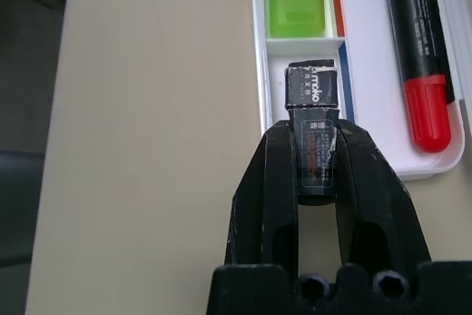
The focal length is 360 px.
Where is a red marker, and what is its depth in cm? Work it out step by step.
Location: (422, 76)
Opposite edges: (394, 31), (431, 25)
Size in pixels = sqrt((431 - 394)**2 + (31 - 25)**2) = 37 px
True size ~ 1.6 cm
Distance from the camera = focal length * true size / size in pixels = 360 * 1.6 / 37 = 15.6 cm
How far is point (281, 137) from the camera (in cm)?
10.7
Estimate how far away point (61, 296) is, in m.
0.134
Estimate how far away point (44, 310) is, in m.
0.132
